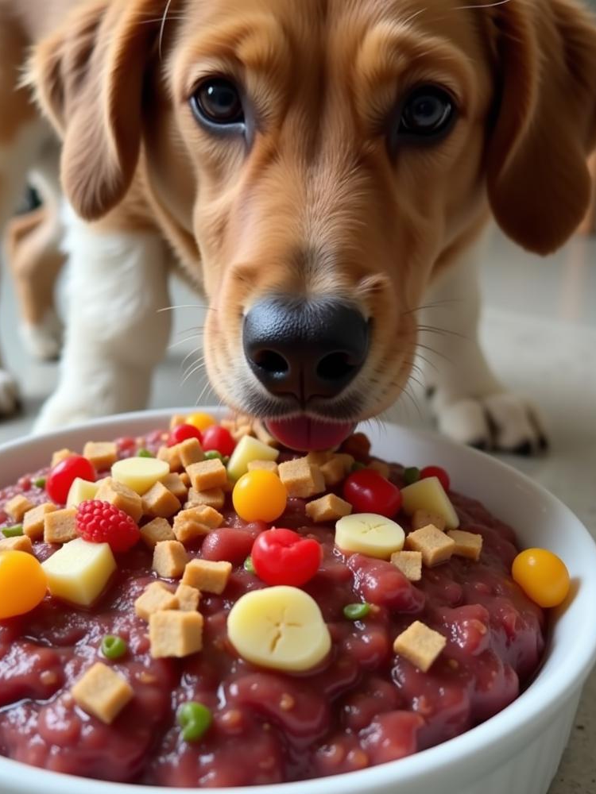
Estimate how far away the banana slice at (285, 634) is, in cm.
19.8
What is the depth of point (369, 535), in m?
0.238
